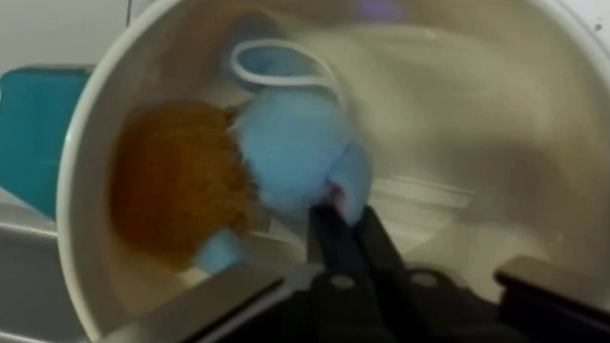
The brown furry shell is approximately four centimetres in width.
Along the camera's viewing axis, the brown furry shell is seventeen centimetres out.
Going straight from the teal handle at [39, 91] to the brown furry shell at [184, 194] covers four centimetres.
